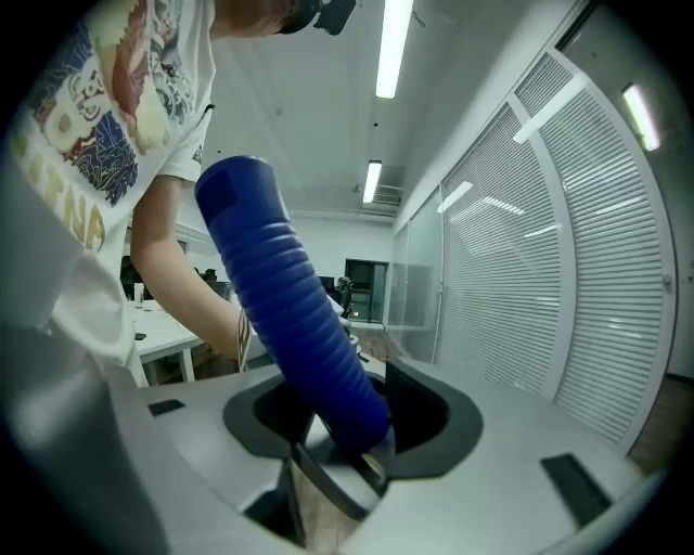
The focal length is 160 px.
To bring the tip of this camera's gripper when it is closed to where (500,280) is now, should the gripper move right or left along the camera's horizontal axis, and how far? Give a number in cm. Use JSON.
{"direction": "right", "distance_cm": 100.3}

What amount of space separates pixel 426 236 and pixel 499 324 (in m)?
1.589

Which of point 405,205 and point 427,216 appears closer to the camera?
point 427,216

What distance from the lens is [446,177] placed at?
1539 millimetres

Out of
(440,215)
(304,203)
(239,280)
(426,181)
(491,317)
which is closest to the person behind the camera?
(239,280)

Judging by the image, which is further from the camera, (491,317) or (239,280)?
(491,317)

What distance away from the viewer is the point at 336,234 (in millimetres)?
4434

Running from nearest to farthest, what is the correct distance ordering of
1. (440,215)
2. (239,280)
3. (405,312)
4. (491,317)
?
1. (239,280)
2. (491,317)
3. (440,215)
4. (405,312)

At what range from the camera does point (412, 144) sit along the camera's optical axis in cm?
248.7

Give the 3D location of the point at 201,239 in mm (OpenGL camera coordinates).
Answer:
(-4180, 1082, -3553)

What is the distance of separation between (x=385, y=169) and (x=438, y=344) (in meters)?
3.610

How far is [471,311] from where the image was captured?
1.151 m

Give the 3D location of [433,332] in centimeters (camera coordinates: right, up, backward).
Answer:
(96.3, -64.1, -175.5)

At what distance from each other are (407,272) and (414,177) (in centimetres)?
177.7

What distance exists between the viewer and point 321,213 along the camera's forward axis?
4.173 metres

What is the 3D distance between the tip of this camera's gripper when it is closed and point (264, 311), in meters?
0.069

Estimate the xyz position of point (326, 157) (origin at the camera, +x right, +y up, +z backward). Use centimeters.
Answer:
(-50.2, 248.8, -292.5)

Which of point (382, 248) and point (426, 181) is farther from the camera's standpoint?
point (382, 248)

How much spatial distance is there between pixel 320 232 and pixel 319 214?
50.8 centimetres

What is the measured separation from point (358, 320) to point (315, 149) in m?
4.403

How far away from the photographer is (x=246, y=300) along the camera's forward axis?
69 mm

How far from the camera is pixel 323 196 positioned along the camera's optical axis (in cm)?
431.6

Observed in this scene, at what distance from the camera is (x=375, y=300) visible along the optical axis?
472.5cm

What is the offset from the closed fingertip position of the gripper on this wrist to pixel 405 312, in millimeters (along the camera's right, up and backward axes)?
(986, -584, -2758)

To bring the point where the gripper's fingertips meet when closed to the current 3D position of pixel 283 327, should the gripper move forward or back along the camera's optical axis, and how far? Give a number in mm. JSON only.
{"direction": "back", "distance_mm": 50}

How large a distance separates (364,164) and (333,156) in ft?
2.229

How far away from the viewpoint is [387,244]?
446.6cm
